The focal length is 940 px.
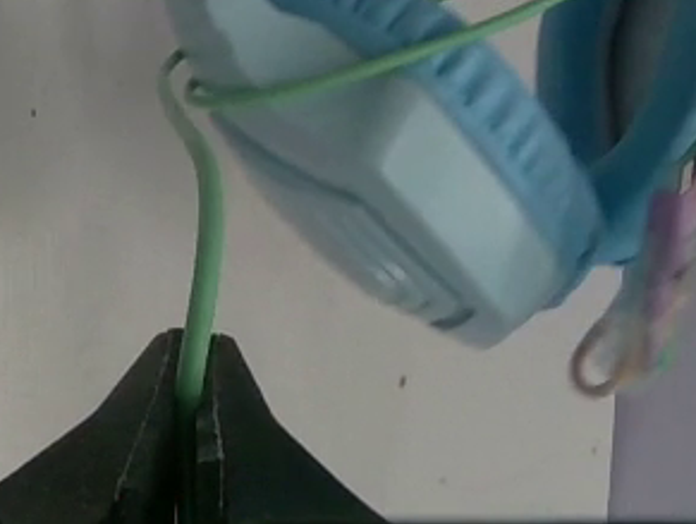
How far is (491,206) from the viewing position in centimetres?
21.7

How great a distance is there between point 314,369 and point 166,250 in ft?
0.365

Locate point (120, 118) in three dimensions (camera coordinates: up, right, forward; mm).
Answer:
(63, -100, 401)

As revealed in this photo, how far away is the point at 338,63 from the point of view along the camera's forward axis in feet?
0.700

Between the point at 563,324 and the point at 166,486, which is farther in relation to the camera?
the point at 563,324

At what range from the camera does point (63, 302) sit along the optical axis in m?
0.389

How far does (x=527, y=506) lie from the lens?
2.035 ft

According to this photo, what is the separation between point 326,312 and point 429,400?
0.099 m

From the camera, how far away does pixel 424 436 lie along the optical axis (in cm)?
55.0

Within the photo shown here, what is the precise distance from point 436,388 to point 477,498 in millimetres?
83

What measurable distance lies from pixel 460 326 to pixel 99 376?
0.217m

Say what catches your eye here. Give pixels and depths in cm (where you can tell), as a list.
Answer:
- earcups (472, 173): 21.3 cm
- thin green cable (206, 221)

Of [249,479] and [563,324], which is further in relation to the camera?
[563,324]

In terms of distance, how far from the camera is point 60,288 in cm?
38.8

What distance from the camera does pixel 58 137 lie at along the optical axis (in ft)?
1.254

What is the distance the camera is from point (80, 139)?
38.9 cm

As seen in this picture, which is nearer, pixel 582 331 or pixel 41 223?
pixel 41 223

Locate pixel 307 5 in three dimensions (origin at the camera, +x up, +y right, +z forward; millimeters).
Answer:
(60, -10, 218)
